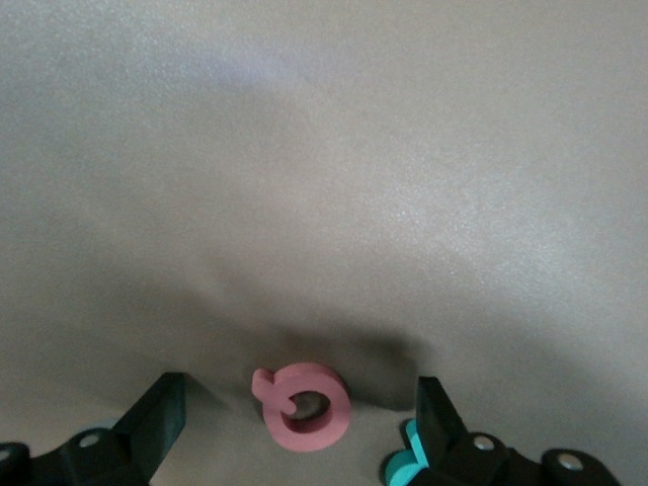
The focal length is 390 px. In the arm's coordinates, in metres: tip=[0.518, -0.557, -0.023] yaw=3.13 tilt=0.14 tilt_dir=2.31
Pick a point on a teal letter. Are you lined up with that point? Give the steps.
Teal letter: at (402, 468)
Going straight down, the gripper lands at: (302, 395)
Error right in the image ≈ 0.037 m
Error up in the image ≈ -0.021 m
Image right, in the arm's axes = (cos(yaw), sin(yaw)) = (cos(3.13), sin(3.13)) = (-1.000, 0.012)
Image up, in the arm's axes = (-sin(yaw), cos(yaw)) = (-0.012, -1.000)
Move = error right · image right + error up · image up = 0.037 · (-1.000, 0.012) + (-0.021) · (-0.012, -1.000) = (-0.037, 0.021) m
Goal = tip + move = (0.518, -0.557) + (-0.037, 0.021) = (0.481, -0.536) m
Length of the move = √((-0.037)² + 0.021²) = 0.043 m
Lined up (within 0.02 m)? 0.043 ≥ 0.02, so no
